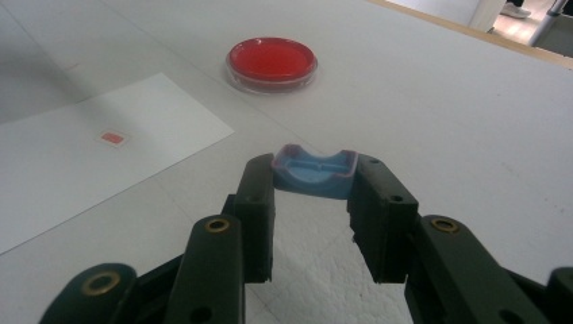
How far is the round red dish from where the picture was taken? In cm, please. -> Roughly 25.4 centimeters
